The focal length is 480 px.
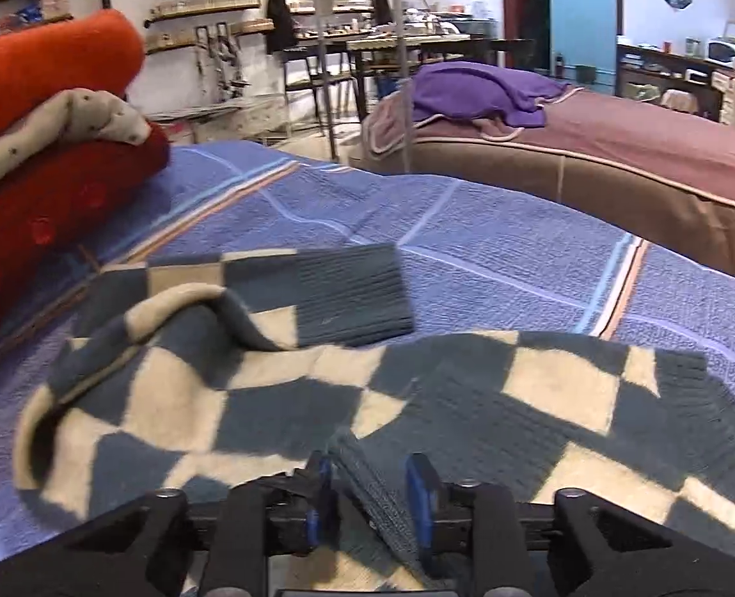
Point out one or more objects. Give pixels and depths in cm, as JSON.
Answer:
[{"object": "mauve cover", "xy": [691, 183], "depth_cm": 57.8}, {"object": "purple cloth", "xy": [480, 87], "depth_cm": 76.7}]

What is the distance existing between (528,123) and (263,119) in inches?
103.59

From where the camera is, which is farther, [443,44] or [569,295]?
[443,44]

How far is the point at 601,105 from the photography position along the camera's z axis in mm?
893

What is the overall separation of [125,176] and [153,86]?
2.821m

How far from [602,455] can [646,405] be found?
45mm

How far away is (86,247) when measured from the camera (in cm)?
29.9

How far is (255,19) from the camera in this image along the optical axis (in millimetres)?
3054

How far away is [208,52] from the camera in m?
2.804

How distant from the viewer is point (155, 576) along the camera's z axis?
58 mm

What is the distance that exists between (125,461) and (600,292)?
0.285 metres

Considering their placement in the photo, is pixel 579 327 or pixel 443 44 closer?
pixel 579 327

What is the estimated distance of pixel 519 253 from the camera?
0.330 m

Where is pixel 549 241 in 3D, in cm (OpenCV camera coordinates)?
(13.5, -4.4, 33.8)

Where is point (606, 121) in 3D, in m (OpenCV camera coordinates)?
(0.423, -0.329, 0.743)

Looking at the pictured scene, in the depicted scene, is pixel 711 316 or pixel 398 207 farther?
pixel 398 207

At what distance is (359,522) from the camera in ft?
0.426

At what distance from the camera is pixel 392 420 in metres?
0.194
